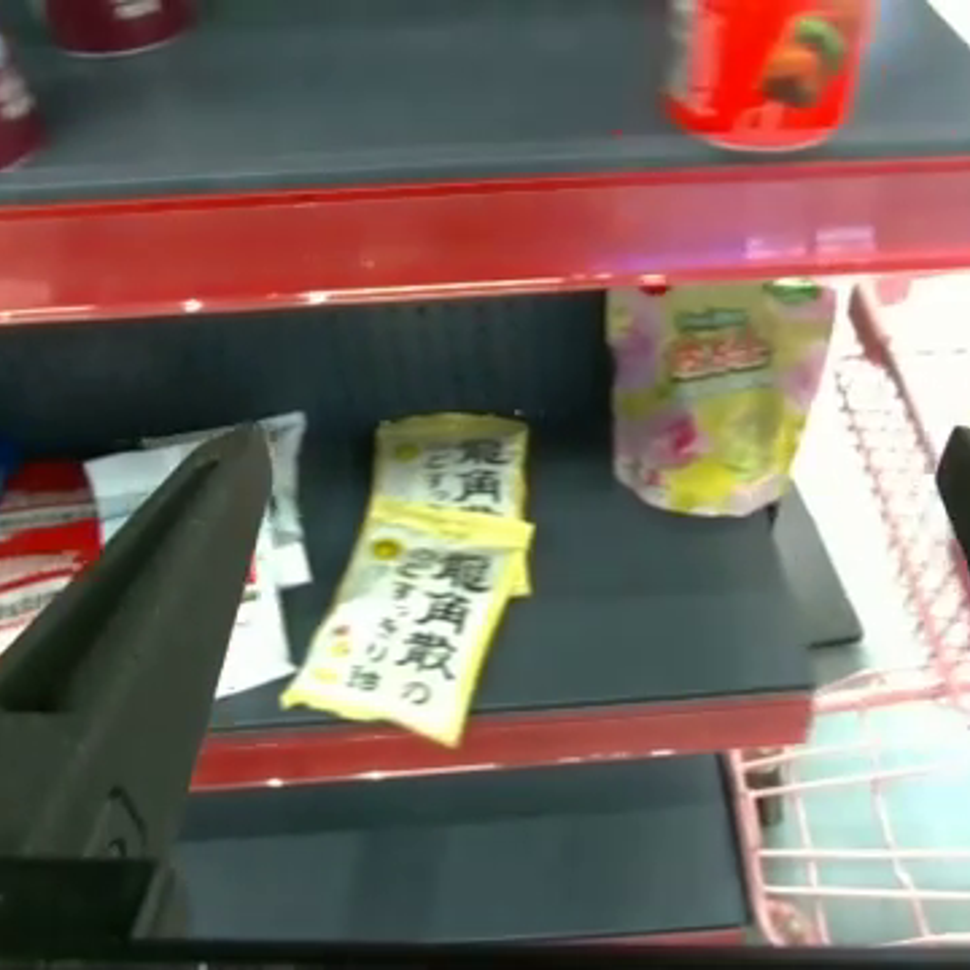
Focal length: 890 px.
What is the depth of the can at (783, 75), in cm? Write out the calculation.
True span: about 6.3 cm
Edge pixels: (669, 75), (855, 75)
Span in the image = 855 - 669 = 186 px
Distance from the camera = focal length * true span / span in the image = 890 * 6.3 / 186 = 30.1 cm
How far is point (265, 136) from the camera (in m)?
0.319
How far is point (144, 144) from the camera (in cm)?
32.2
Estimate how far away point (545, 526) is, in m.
0.734
